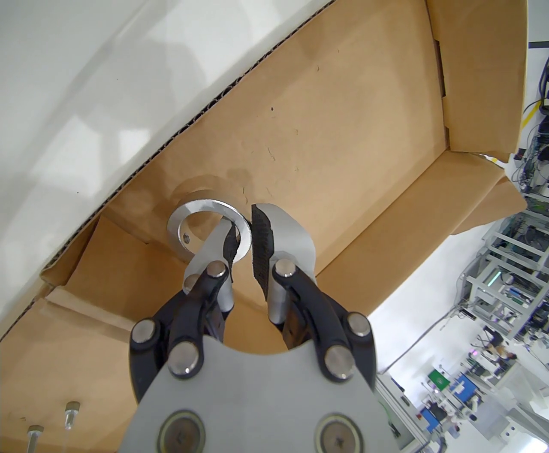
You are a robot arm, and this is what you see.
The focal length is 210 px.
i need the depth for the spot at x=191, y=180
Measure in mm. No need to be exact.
~138 millimeters
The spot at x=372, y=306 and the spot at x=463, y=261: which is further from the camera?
the spot at x=463, y=261
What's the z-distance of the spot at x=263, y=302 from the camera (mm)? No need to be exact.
~219 millimeters
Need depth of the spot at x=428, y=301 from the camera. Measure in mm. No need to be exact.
~2351 millimeters
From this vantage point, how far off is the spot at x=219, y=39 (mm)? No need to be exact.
~115 millimeters
